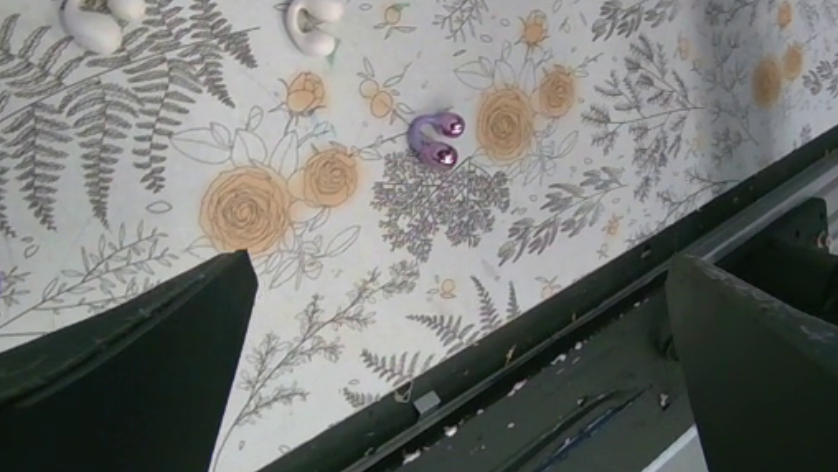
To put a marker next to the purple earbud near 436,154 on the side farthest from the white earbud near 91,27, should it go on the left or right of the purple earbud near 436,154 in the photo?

right

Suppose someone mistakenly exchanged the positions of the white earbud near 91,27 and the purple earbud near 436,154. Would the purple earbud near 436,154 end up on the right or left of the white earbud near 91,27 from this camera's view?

left

